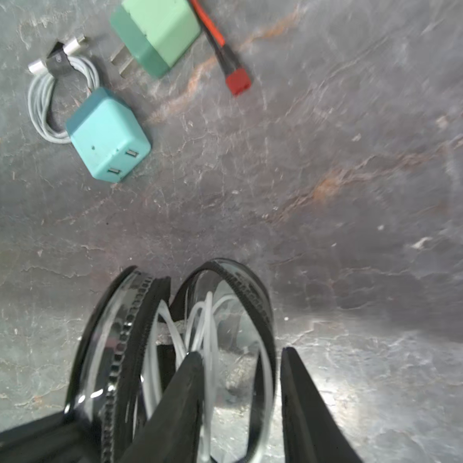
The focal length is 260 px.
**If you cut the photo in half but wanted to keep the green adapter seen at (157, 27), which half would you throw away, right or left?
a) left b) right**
b

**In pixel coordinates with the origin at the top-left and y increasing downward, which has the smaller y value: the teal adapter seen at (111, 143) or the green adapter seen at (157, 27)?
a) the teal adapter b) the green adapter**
b

